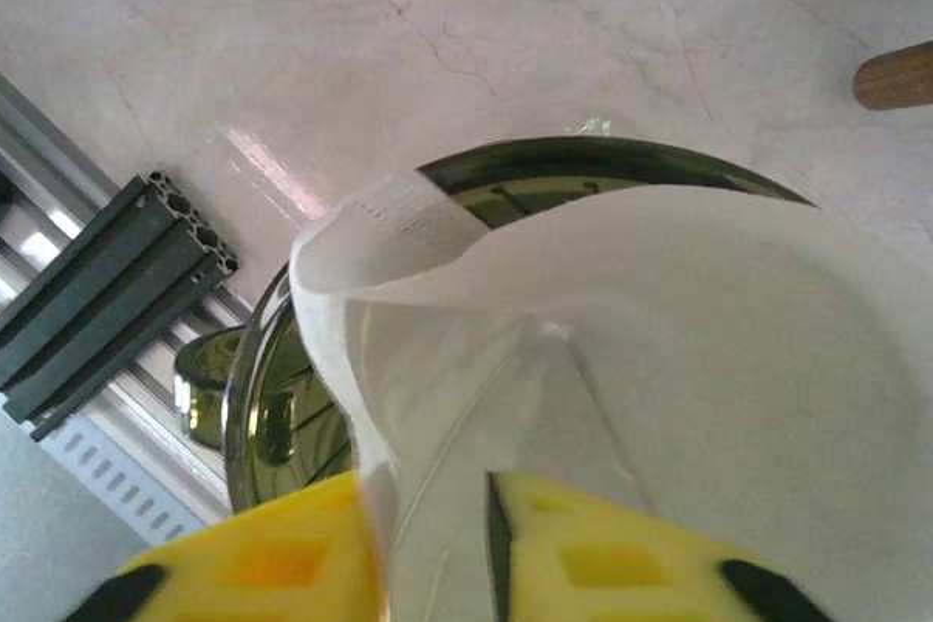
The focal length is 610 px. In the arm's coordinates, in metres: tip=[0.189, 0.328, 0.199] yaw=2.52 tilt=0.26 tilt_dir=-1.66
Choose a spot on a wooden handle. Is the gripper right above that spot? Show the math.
Wooden handle: pixel (893, 79)
Where the gripper would land: (492, 252)
Offset right in the image ≈ 0.131 m
Offset up in the image ≈ 0.068 m
Image right, in the arm's axes = (cos(yaw), sin(yaw)) = (cos(2.52), sin(2.52)) = (-0.813, 0.582)
Image up, in the arm's axes = (-sin(yaw), cos(yaw)) = (-0.582, -0.813)
Move = offset right * image right + offset up * image up = 0.131 * (-0.813, 0.582) + 0.068 * (-0.582, -0.813) = (-0.146, 0.021) m
Goal = tip + move = (0.189, 0.328) + (-0.146, 0.021) = (0.043, 0.349) m
Distance to move = sqrt((-0.146)^2 + 0.021^2) = 0.148 m
Lined up (within 0.02 m)? 0.148 >= 0.02, so no
